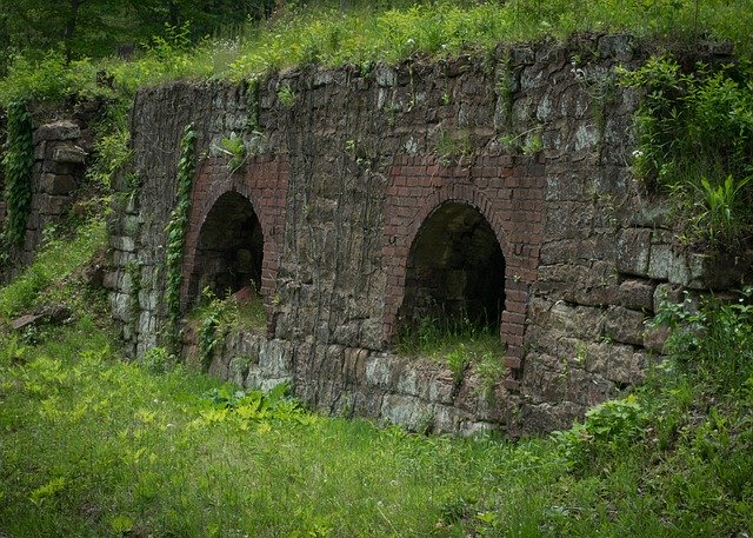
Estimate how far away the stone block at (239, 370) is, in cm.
1114.5
